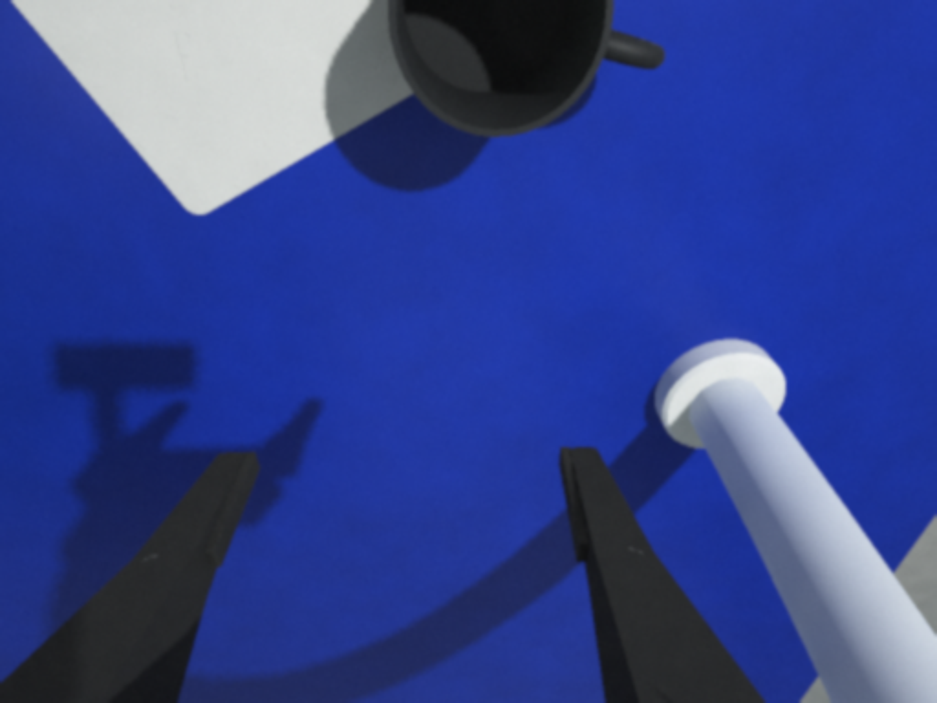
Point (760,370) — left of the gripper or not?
no
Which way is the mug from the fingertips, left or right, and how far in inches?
Should be 1.4 in to the right.
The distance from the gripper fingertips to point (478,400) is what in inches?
The fingertips are 11.6 in from point (478,400).
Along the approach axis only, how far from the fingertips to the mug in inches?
9.2 in from the fingertips.
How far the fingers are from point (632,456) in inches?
My estimate: 14.7 in.
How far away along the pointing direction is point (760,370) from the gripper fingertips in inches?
Roughly 8.9 in ahead of the tips.
